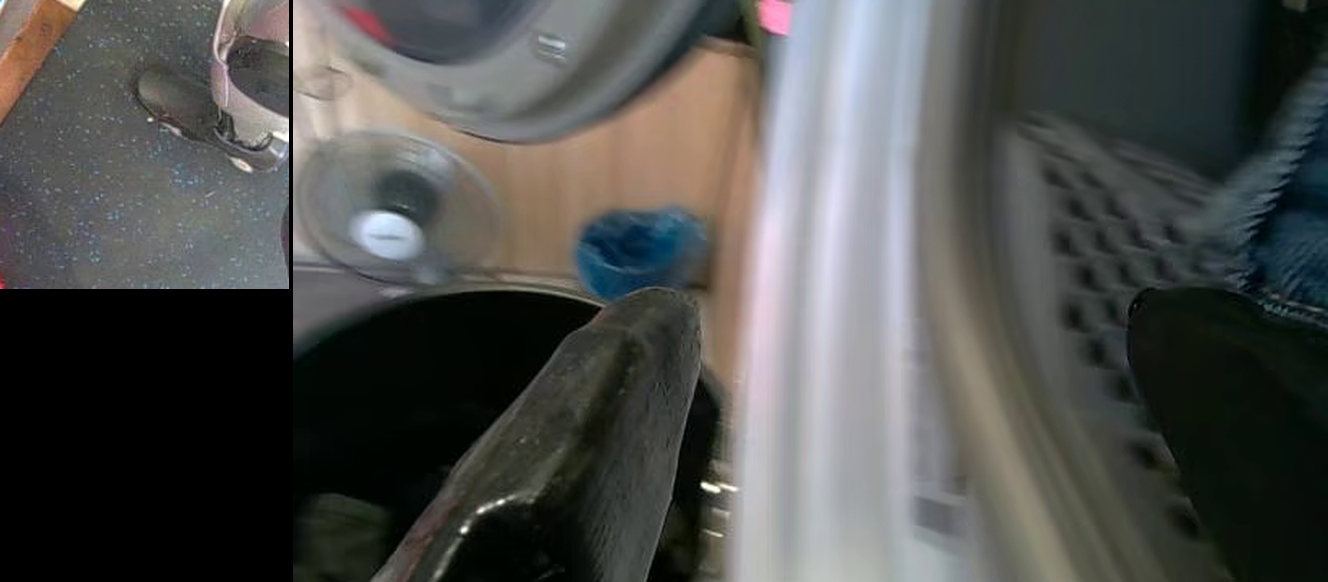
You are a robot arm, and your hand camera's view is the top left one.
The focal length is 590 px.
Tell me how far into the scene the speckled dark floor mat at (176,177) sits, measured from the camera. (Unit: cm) Approx. 70.5 centimeters
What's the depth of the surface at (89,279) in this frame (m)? Approx. 0.675 meters
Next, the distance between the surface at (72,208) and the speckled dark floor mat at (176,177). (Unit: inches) Approx. 5.0 inches
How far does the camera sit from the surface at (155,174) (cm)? Approx. 70.1 centimeters
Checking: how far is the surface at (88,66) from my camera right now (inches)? Approx. 27.8 inches
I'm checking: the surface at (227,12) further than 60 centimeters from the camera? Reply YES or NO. NO
